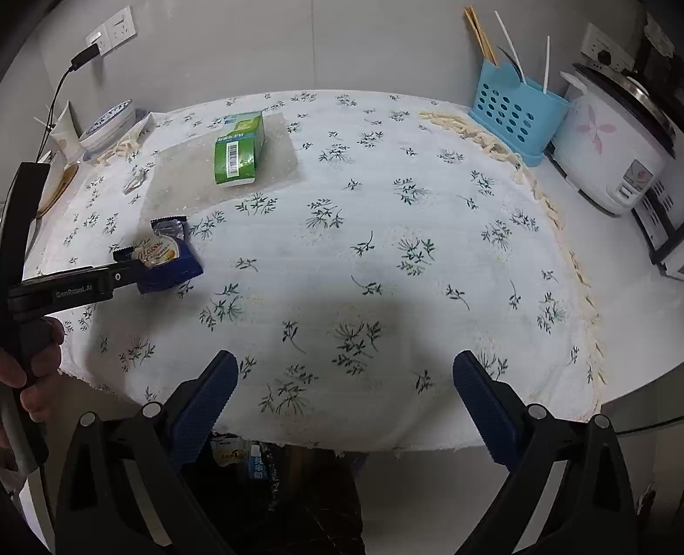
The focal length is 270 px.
Euclidean distance the blue utensil basket at x=515, y=114 to the surface at x=174, y=369 (inches):
21.4
the surface at x=348, y=401 camera depth (inches):
7.2
the surface at x=287, y=426 range from camera (inches):
6.7
